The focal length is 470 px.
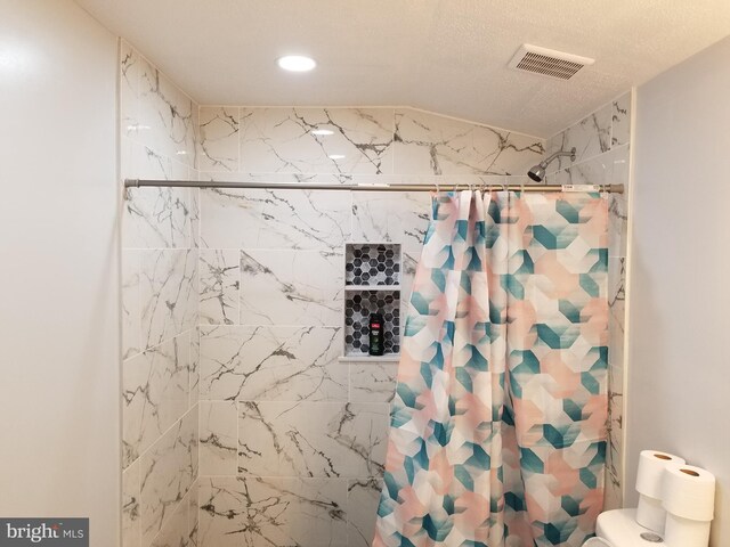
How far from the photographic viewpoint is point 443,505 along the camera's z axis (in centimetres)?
165

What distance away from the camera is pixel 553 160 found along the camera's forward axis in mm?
2271

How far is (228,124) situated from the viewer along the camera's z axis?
237 cm

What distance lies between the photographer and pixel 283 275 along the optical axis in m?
2.38

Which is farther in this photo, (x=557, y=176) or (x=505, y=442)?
(x=557, y=176)

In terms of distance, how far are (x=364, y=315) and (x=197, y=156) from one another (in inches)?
46.0

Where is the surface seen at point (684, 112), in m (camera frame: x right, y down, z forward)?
(0.94, -0.47, 1.38)

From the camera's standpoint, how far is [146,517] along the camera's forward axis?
1.83 meters

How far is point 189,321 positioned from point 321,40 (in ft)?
4.64

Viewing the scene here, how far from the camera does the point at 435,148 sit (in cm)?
238

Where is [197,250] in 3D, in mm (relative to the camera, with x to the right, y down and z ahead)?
(-843, -118, 2371)

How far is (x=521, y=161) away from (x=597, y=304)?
984mm

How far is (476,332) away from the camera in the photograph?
1645mm

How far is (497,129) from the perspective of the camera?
238cm

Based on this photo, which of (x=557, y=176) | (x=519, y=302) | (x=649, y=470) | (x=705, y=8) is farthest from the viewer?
(x=557, y=176)

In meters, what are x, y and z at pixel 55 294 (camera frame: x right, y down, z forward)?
(-0.86, 0.06, 1.30)

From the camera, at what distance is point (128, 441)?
1681 mm

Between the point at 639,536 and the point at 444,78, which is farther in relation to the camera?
the point at 444,78

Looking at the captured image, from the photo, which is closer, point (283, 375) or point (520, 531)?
point (520, 531)

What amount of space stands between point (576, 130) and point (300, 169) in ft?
4.24

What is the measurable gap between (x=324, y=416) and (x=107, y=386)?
3.65ft

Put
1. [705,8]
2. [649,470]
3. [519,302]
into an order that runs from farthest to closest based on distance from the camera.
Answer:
1. [519,302]
2. [649,470]
3. [705,8]

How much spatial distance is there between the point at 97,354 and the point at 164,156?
89 centimetres
